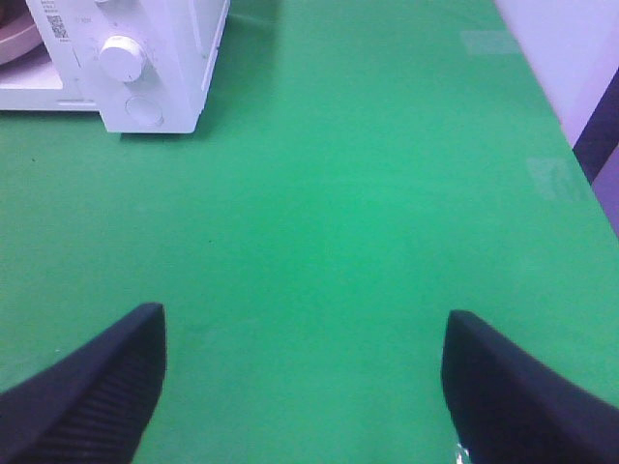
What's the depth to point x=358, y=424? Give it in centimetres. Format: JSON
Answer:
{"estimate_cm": 33.8}
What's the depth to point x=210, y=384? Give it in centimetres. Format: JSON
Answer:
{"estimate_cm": 35.8}
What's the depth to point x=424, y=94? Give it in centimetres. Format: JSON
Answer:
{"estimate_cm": 56.5}
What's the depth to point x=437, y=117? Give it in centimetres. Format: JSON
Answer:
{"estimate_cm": 54.0}
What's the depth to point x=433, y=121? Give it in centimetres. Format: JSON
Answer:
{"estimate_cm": 53.6}
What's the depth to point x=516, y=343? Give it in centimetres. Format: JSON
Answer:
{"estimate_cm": 37.5}
